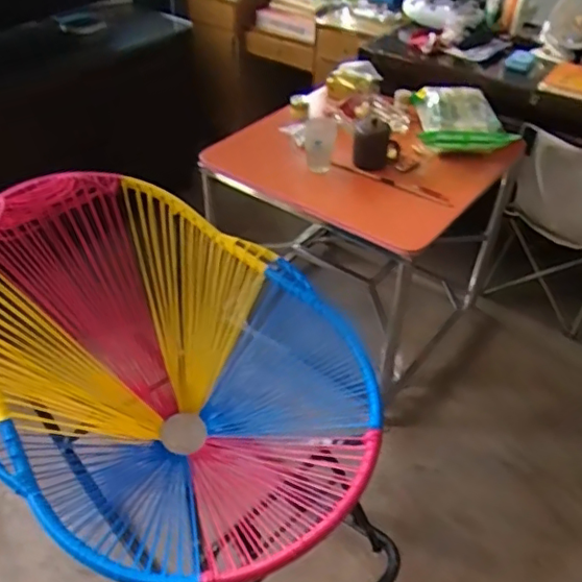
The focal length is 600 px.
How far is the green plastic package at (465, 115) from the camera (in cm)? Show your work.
Opposite edges: (418, 137), (521, 137)
Real size ≈ 27.8 cm
Apparent size = 521 − 418 = 103 px
Depth = focal length × real size ÷ apparent size = 600 × 27.8 ÷ 103 = 161.9 cm
